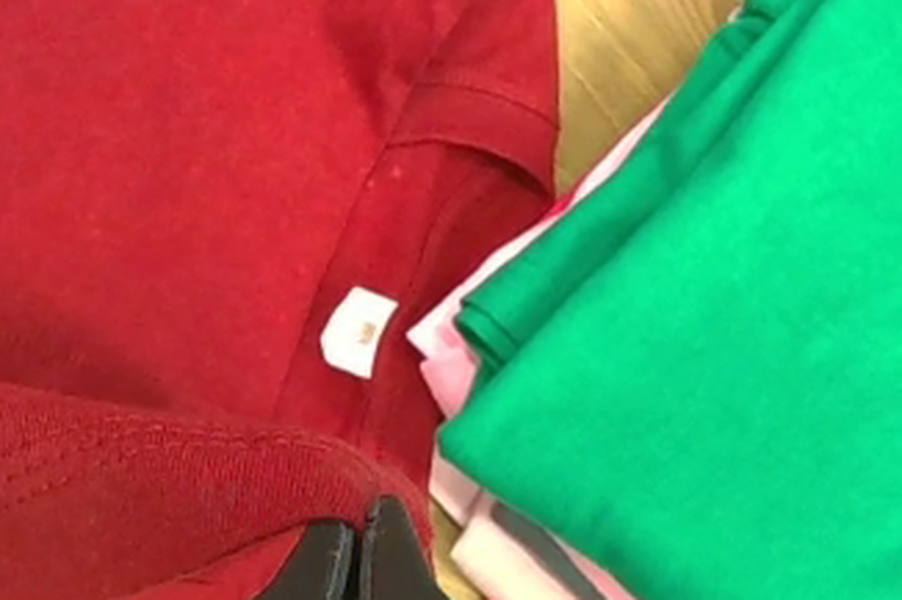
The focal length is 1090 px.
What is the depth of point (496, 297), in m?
0.300
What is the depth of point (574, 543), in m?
0.294
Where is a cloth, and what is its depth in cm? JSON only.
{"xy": [861, 438], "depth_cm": 29.9}
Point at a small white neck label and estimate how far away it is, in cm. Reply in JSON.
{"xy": [358, 322], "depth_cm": 33.4}
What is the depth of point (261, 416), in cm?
33.1
